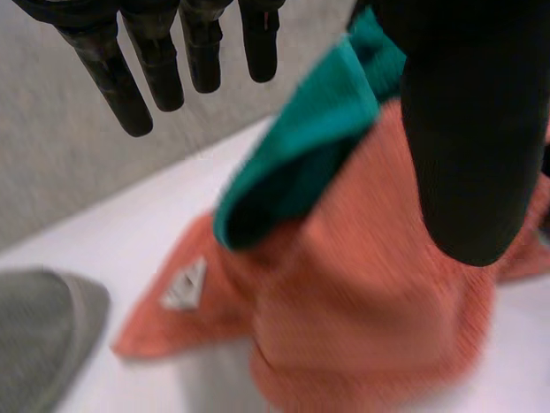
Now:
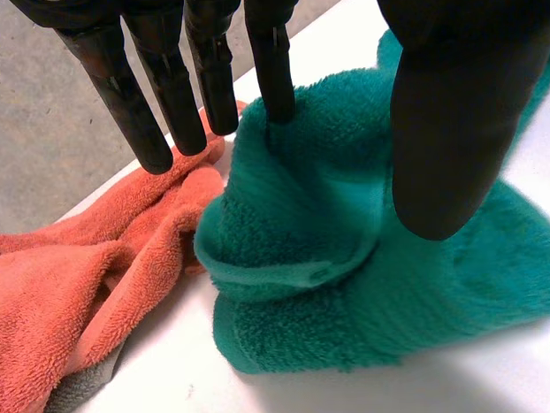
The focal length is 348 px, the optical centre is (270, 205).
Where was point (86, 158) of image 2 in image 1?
[58, 190]
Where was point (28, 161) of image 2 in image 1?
out of view
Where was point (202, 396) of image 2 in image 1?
out of view
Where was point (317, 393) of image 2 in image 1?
out of view
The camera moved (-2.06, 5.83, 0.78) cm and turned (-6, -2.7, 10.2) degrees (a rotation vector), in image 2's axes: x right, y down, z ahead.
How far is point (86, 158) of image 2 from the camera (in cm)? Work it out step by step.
Match in image 1: (58, 190)
Lens distortion: small
Corrected for the turn = (58, 190) rotated by (6, 2.7, -10.2) degrees = (76, 190)
Shift in y = 190 − 158 = 32 px
Pixels from centre = 190 − 205 = -15 px
Depth = (focal length × move down − pixels from centre × move ahead) / shift = (348 × 5.83 − (-15) × 0.78) / 32 = (2028.84 − (-11.7)) / 32 = 2040.54 / 32 = 63.8 cm
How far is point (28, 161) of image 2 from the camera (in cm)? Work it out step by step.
Match in image 1: out of view, so can't triangulate
Depth ≈ 59.4 cm
